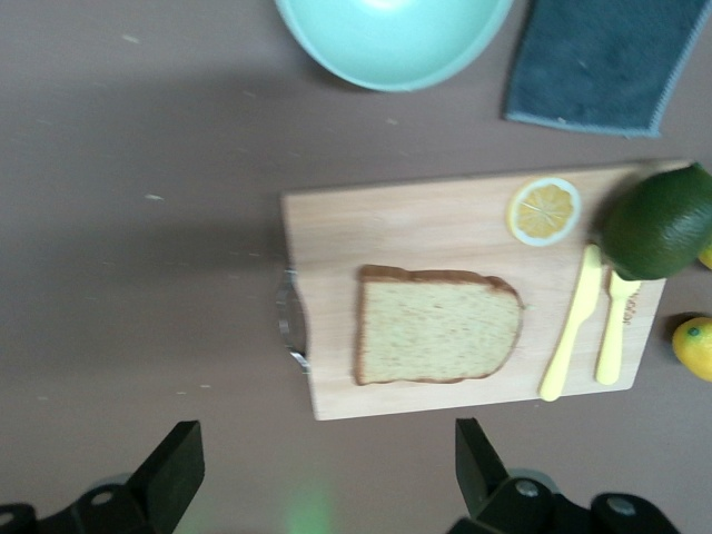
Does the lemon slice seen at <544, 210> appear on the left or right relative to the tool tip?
It's right for the lemon slice seen at <544, 210>.
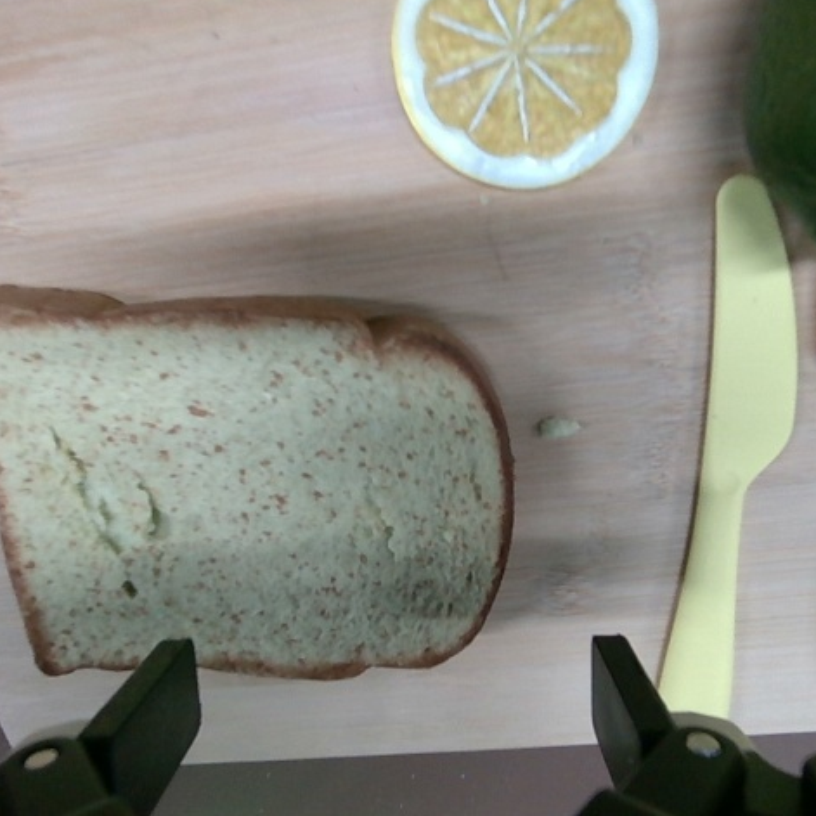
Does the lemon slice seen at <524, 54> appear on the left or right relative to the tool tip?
It's right for the lemon slice seen at <524, 54>.
